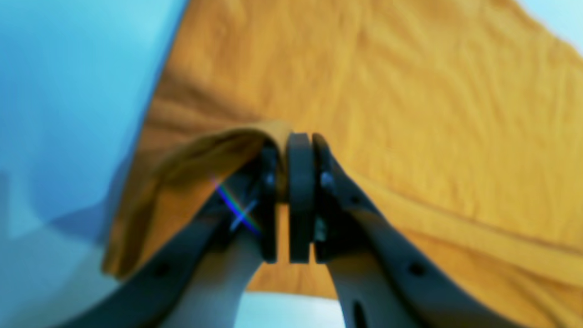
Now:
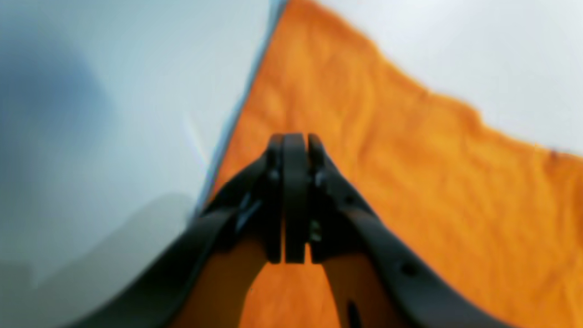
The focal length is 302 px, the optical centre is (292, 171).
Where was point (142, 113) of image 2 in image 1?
out of view
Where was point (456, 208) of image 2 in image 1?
hidden
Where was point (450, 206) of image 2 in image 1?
hidden
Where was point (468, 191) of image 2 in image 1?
hidden
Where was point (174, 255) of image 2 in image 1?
on the gripper
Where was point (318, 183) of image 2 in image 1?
on the gripper
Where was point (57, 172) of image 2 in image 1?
out of view
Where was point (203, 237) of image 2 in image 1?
on the gripper
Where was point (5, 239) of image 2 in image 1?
out of view
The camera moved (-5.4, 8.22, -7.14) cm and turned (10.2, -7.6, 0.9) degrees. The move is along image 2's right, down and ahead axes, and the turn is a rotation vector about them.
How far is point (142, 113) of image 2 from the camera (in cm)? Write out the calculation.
Same point in image 1: out of view, so can't triangulate
Depth ~ 18.5 cm
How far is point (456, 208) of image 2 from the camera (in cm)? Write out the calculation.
Same point in image 1: hidden, so can't triangulate
Depth ~ 24.4 cm
